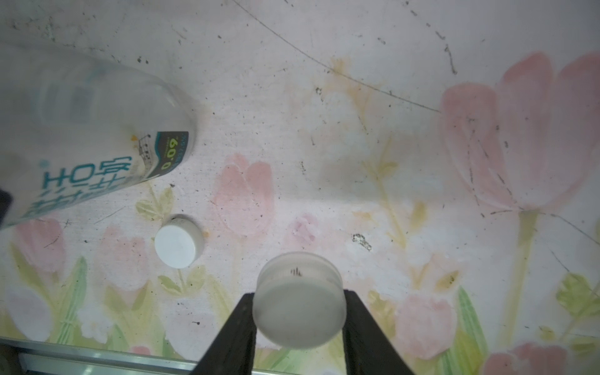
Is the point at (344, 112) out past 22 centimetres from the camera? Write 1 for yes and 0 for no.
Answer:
0
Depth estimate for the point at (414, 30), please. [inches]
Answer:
5.5 inches
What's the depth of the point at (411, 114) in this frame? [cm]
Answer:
15.0 centimetres
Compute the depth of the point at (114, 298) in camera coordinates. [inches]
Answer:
8.5 inches
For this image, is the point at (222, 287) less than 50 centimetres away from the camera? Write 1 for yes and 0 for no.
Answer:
1
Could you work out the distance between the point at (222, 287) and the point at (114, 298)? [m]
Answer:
0.121 metres
